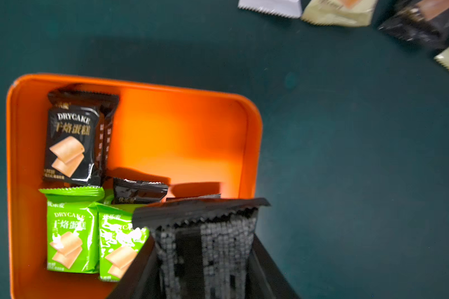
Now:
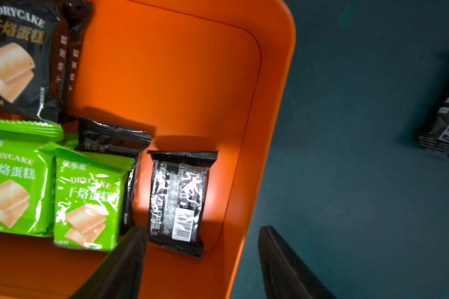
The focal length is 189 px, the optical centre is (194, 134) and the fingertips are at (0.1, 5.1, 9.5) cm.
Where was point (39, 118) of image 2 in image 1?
[88, 184]
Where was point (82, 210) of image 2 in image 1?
[120, 250]
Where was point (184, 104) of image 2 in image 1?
[190, 158]
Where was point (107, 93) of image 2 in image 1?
[132, 156]
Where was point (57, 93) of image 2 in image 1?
[98, 164]
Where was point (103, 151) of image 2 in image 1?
[133, 202]
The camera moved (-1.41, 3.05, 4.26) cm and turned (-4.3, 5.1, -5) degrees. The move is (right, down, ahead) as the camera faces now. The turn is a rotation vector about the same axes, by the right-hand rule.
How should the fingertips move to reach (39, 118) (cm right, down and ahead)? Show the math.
Match in image 1: (88, 184)
Lens distortion: small, but non-square pixels can throw off triangulation
Estimated depth ~ 12.5 cm
Right of the camera = (x - centre x) * depth / focal length = (39 - 194) * 12.5 / 189 = -10.3 cm
Down from the camera = (y - centre y) * depth / focal length = (118 - 134) * 12.5 / 189 = -1.1 cm
From the fingertips = (right, down, depth) - fingertips = (-10.3, -1.1, 12.5) - (0.1, 5.1, 9.5) = (-10.4, -6.2, 3.0) cm
Would closing now pinch that exact spot? no
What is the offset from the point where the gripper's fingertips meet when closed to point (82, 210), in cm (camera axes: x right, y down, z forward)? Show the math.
Match in image 1: (120, 250)
Lens distortion: small, but non-square pixels can throw off triangulation
Estimated depth ~ 13.4 cm
Right of the camera ~ -7.9 cm
Down from the camera ~ 5.1 cm
From the fingertips = (right, down, depth) - fingertips = (-7.9, 5.1, 13.4) - (0.1, 5.1, 9.5) = (-8.0, 0.0, 3.9) cm
Would closing now pinch that exact spot? no
